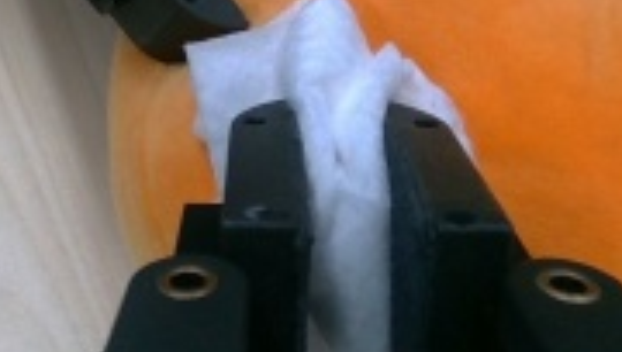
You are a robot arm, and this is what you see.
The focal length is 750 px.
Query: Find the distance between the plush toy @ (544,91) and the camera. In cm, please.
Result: 9.7
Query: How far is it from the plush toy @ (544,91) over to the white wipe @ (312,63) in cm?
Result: 3.0
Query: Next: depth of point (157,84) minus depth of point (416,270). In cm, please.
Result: 4.4
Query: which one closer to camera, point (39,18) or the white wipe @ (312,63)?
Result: white wipe @ (312,63)
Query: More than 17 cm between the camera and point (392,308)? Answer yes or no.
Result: No.
